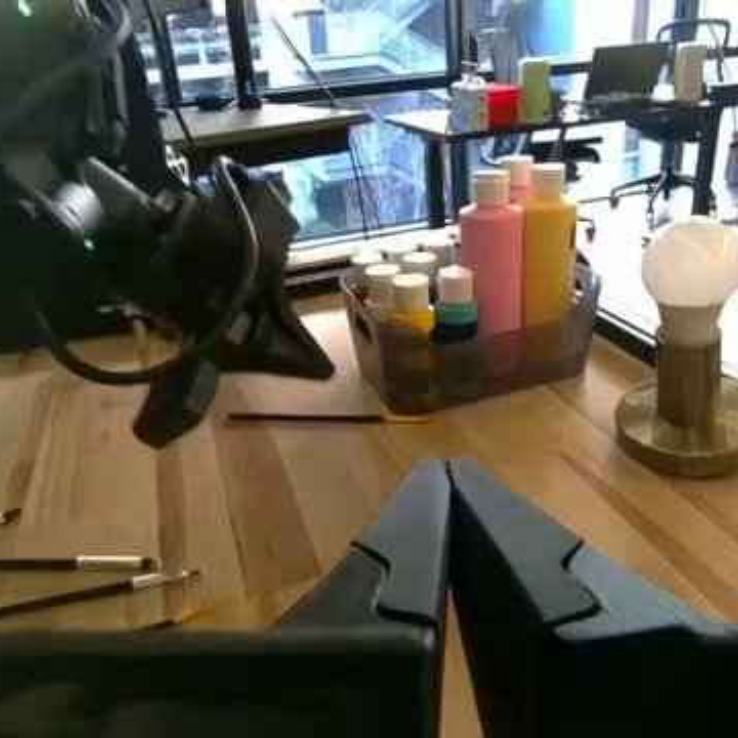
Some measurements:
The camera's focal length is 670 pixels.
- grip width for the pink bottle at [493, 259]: 46 mm
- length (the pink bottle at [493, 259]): 125 mm
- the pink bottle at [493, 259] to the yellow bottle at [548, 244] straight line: 47 mm
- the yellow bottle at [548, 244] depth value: 522 mm
